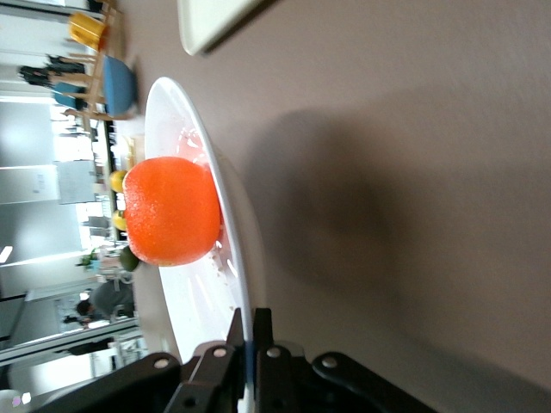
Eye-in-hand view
[request] Compute the norm of the vector from the orange at (x=170, y=211) to the spot at (x=402, y=118).
[A] 51.0 cm [B] 13.6 cm [C] 26.4 cm
[reply] [B] 13.6 cm
[request] The orange at (x=170, y=211) is it farther from camera than the spot at (x=217, y=274)?
[A] No [B] Yes
[reply] [A] No
[request] Say whether the spot at (x=502, y=62) is located less than 7 cm from the camera that shot this.
[A] Yes [B] No
[reply] [B] No
[request] Estimate depth: the spot at (x=466, y=219).
[A] 13.2 cm [B] 26.3 cm
[reply] [A] 13.2 cm
[request] Report the depth value at the spot at (x=402, y=118).
[A] 31.9 cm [B] 66.9 cm [C] 15.2 cm
[reply] [C] 15.2 cm
